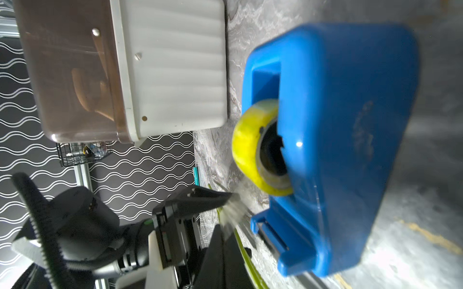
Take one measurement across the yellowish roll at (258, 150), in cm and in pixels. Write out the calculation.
Physical size ≈ 3.8 cm
Edges: (251, 106), (265, 191)
Size in the image = sqrt((265 - 251)^2 + (191 - 106)^2) = 86 px
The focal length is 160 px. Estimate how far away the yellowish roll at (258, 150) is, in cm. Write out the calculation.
Distance = focal length * physical size / size in the image = 160 * 3.8 / 86 = 7.1 cm
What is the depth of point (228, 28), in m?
0.217
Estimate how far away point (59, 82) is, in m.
0.170
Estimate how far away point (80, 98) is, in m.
0.177
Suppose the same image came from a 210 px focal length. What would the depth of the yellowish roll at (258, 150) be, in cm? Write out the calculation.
Distance = focal length * physical size / size in the image = 210 * 3.8 / 86 = 9.3 cm
